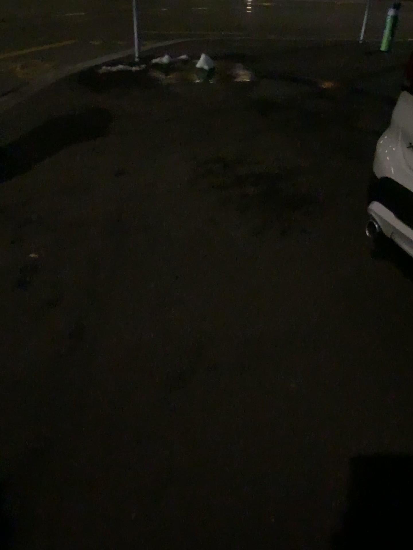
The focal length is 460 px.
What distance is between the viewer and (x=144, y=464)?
1.41 meters

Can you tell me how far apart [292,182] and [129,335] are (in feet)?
6.27

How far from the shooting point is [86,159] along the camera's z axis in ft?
11.3

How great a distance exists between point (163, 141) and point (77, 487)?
120 inches

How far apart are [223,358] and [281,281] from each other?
63cm

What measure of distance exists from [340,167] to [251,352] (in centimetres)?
224

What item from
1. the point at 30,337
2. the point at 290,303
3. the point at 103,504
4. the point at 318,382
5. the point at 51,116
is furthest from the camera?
the point at 51,116

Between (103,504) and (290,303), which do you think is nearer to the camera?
(103,504)

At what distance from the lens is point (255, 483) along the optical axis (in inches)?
54.1

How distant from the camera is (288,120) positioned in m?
4.55

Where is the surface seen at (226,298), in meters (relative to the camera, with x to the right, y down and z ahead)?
(0.09, 0.14, 2.11)

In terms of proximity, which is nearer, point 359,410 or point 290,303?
point 359,410

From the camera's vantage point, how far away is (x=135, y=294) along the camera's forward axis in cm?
211

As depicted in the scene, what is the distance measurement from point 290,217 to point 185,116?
2174mm

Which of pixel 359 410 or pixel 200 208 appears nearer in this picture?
pixel 359 410

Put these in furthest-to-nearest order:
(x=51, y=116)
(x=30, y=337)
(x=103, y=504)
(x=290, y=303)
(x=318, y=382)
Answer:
(x=51, y=116), (x=290, y=303), (x=30, y=337), (x=318, y=382), (x=103, y=504)

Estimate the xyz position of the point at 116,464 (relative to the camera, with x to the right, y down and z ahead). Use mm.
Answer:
(-273, 596, 1405)

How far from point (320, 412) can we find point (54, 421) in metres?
0.91

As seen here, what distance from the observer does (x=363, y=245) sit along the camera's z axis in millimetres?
2590

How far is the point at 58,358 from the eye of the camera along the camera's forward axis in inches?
69.5

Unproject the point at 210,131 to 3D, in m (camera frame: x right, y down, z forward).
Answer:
(0.05, -1.25, 4.17)

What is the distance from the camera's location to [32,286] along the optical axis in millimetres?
2117

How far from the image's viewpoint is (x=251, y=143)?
12.9ft
